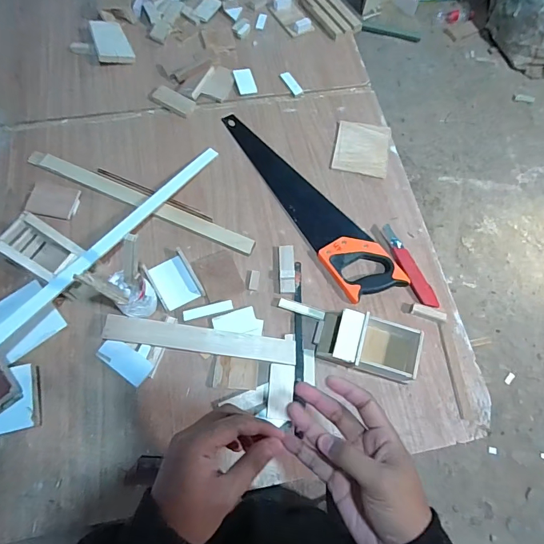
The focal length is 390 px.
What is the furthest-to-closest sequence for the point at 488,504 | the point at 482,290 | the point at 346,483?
the point at 482,290, the point at 488,504, the point at 346,483

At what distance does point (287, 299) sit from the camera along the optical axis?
72.8 cm

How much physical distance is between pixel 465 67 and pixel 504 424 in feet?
5.98

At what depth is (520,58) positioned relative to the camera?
2145 mm

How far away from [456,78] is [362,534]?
2.35m

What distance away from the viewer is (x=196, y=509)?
12.02 inches

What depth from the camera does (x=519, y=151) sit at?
1.89 meters

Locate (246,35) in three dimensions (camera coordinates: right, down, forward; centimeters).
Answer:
(-6.5, -60.1, 100.3)

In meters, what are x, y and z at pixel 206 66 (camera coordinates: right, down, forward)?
(-0.154, -0.481, 0.920)

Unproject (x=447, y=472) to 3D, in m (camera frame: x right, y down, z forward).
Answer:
(0.582, 0.668, 1.310)

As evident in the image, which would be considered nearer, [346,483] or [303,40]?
[346,483]

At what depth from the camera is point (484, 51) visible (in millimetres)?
2187

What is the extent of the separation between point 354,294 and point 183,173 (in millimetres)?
416

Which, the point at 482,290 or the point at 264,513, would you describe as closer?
the point at 264,513

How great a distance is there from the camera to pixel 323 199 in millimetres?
816

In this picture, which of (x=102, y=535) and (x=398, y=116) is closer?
(x=102, y=535)

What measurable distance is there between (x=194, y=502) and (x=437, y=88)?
2.28m

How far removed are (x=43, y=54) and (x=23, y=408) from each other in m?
0.83

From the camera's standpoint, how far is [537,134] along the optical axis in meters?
1.94

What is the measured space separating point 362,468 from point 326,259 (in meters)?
0.47

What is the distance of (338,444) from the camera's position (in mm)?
338

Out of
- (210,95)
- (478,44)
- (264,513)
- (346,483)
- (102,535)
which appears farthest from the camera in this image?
(478,44)

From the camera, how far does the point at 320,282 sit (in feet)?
2.46
